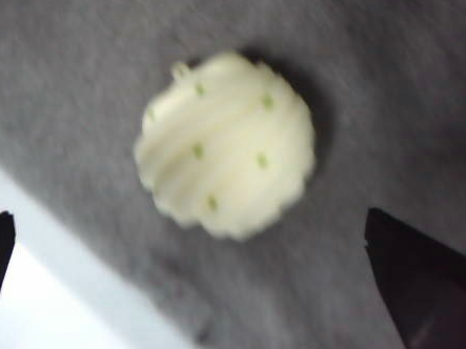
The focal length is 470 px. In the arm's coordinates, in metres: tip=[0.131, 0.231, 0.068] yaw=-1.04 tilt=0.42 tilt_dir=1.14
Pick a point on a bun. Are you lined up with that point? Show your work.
Bun: at (225, 143)
Spot straight below the gripper: (210, 206)
Offset right in the image ≈ 0.004 m
Offset up in the image ≈ 0.019 m
Image right, in the arm's axes = (cos(yaw), sin(yaw)) = (cos(-1.04), sin(-1.04)) = (0.506, -0.862)
Image up, in the arm's axes = (-sin(yaw), cos(yaw)) = (0.862, 0.506)
Move = offset right · image right + offset up · image up = 0.004 · (0.506, -0.862) + 0.019 · (0.862, 0.506) = (0.018, 0.006) m
Target = tip + move = (0.131, 0.231) + (0.018, 0.006) = (0.149, 0.237) m
Length of the move = √(0.018² + 0.006²) = 0.019 m
Lined up (within 0.02 m)? 0.019 < 0.02, so yes
